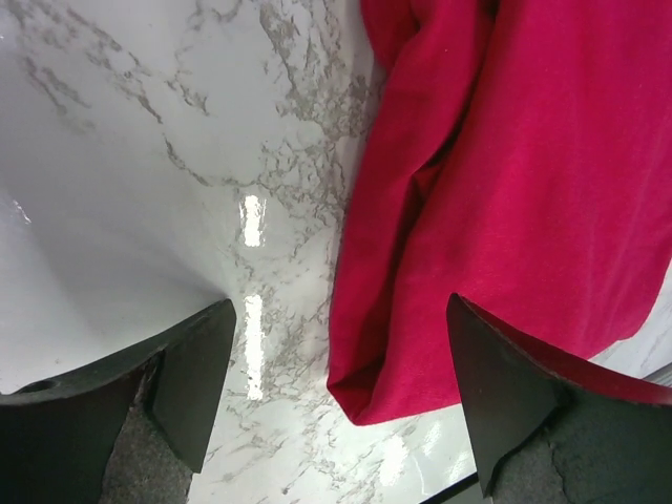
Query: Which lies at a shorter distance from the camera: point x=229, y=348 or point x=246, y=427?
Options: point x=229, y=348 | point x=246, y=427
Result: point x=229, y=348
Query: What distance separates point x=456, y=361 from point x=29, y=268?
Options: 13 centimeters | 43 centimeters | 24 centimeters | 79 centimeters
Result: 13 centimeters
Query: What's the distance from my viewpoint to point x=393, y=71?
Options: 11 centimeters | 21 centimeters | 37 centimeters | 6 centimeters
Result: 11 centimeters
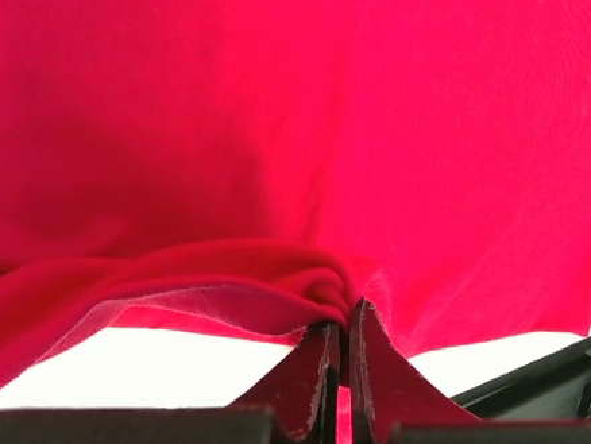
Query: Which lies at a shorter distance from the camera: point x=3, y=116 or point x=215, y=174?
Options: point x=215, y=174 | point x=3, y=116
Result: point x=3, y=116
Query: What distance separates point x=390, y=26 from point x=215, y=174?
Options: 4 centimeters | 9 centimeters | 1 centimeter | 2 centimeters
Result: 9 centimeters
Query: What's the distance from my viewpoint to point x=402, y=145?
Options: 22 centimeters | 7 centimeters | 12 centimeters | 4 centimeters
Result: 22 centimeters
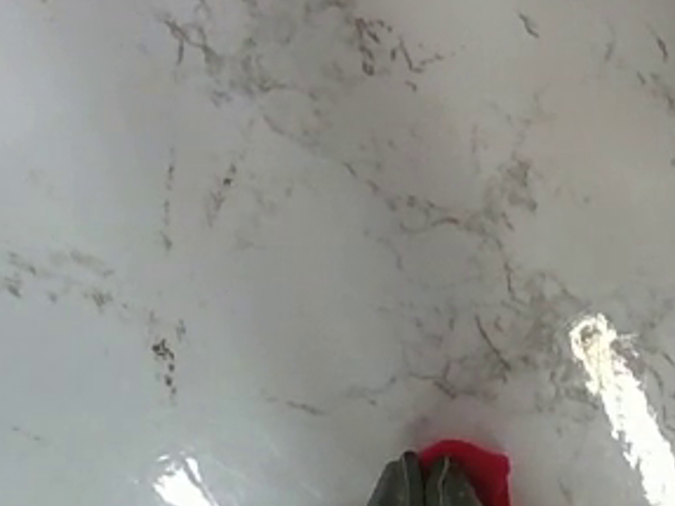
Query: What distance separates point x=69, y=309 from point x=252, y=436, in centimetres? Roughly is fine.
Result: 4 centimeters
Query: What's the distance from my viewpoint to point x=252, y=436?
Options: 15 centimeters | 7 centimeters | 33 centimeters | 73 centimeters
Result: 15 centimeters
